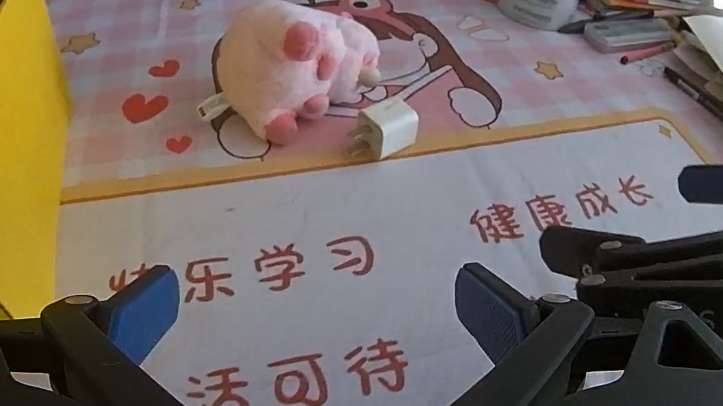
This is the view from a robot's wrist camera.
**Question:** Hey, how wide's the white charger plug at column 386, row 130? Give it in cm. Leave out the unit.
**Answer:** 3.2

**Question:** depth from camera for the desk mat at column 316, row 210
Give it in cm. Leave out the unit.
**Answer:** 28.0

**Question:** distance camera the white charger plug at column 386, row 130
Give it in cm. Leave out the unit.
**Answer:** 29.4

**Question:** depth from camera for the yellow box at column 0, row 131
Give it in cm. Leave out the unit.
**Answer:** 19.8

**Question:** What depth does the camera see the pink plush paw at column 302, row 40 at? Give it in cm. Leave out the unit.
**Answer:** 27.7

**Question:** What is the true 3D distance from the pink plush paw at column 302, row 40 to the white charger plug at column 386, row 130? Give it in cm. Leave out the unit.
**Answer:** 7.0

